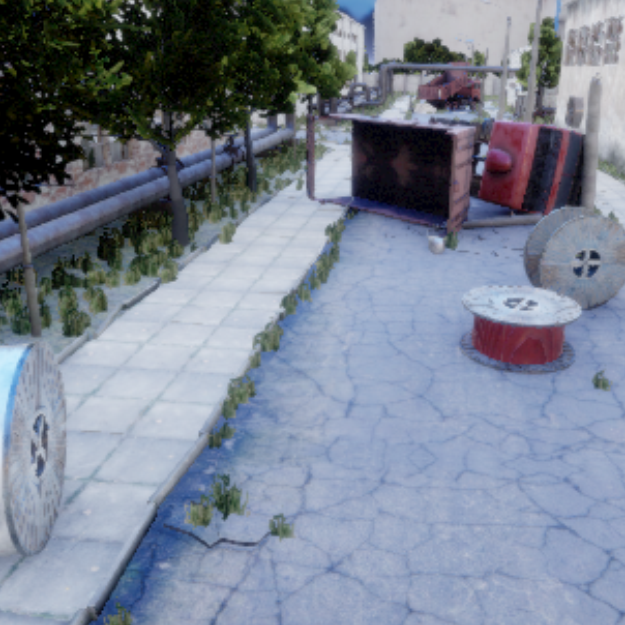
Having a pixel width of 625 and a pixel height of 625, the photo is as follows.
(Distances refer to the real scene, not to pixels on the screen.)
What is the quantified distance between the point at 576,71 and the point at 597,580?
148 feet

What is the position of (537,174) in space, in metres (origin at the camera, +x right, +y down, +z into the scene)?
(7.98, -4.88, 22.44)

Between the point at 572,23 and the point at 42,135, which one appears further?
the point at 572,23

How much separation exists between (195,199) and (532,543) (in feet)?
63.8

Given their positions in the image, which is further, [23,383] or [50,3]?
[50,3]

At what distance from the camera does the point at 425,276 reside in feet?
52.3

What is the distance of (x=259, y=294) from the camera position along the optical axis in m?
14.6

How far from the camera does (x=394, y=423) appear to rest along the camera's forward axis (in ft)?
31.0

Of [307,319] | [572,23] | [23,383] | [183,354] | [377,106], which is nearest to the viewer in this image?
[23,383]

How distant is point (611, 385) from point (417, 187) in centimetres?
1327

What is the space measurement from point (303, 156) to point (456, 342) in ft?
79.1

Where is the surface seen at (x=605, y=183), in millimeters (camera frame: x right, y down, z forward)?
(13881, -6123, 29686)

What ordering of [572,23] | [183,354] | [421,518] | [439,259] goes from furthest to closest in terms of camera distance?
[572,23]
[439,259]
[183,354]
[421,518]

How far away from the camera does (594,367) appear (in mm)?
11071

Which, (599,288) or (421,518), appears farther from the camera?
(599,288)

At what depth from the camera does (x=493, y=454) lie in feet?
28.3

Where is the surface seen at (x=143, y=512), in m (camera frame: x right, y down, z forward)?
(-1.83, 2.20, 7.73)

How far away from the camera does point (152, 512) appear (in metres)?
7.52

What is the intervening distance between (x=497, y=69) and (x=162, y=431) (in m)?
69.3

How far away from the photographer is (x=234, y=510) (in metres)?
7.63

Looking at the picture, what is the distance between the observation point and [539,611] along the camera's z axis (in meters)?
6.16

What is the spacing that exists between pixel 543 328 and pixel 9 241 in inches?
409

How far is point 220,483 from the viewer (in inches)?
297
